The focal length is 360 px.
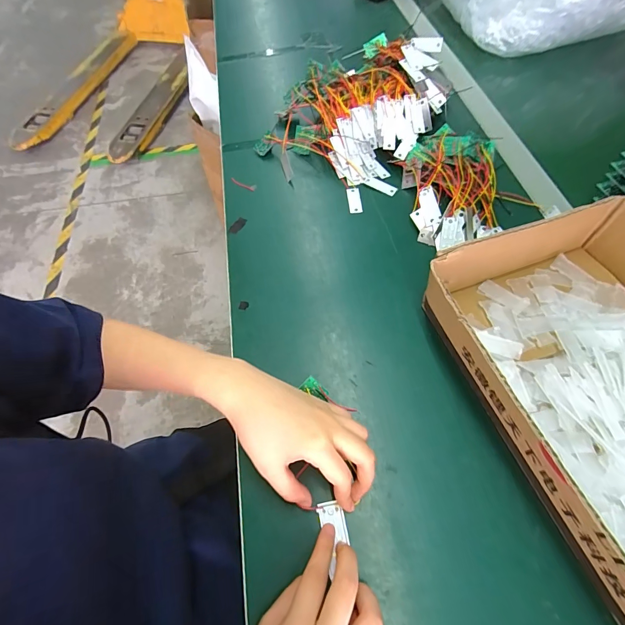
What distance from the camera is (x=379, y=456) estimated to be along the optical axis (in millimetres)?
317

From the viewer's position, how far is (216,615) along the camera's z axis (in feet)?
1.161

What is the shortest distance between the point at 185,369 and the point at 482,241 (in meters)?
0.288

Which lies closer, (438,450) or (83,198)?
(438,450)

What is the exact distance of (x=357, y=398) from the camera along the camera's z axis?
1.128ft

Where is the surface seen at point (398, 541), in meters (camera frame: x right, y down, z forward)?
(0.068, 0.182, 0.284)

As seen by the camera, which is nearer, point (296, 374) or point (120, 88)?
point (296, 374)

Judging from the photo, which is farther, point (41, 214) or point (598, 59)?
point (41, 214)

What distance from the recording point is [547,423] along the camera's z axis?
297 millimetres

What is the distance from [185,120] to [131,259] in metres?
0.980

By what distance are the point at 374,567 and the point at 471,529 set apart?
0.082 meters

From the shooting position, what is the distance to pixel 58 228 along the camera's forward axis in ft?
5.169

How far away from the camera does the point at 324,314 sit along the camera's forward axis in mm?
394

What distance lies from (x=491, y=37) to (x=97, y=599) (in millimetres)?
900

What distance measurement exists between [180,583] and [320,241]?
389mm

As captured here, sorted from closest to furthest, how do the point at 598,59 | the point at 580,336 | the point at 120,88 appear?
the point at 580,336 → the point at 598,59 → the point at 120,88

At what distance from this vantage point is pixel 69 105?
82.26 inches

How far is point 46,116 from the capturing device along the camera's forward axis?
2.055 meters

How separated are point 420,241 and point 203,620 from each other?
0.463 meters

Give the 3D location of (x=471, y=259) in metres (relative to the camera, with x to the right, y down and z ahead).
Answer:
(0.152, -0.050, 0.342)

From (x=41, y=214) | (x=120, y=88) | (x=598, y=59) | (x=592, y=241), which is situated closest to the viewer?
(x=592, y=241)

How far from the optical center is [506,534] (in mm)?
281

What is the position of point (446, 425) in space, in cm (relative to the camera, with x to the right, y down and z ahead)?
(12.1, 10.2, 32.3)
